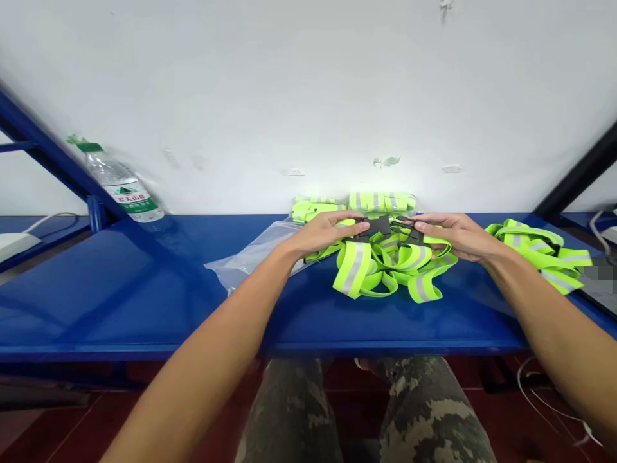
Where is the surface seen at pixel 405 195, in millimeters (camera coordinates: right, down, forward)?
(218, -107, 426)

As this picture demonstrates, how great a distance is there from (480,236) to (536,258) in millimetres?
154

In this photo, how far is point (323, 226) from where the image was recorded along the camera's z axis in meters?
0.289

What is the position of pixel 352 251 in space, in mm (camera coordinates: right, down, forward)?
(60, 37, 271)

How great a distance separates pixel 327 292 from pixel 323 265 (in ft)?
0.211

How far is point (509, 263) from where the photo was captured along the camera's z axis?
0.219 m

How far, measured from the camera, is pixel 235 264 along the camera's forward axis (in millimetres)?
359

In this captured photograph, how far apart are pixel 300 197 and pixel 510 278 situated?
1.427 ft

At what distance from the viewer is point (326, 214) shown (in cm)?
30.1

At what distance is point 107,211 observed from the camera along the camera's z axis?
23.48 inches

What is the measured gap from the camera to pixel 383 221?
0.955 feet

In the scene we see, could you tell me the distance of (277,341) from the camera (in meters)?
0.301

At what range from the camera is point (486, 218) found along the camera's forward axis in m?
0.525

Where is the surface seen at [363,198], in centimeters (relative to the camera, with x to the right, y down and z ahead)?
(12.5, -9.8, 44.3)

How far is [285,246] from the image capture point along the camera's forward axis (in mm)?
276
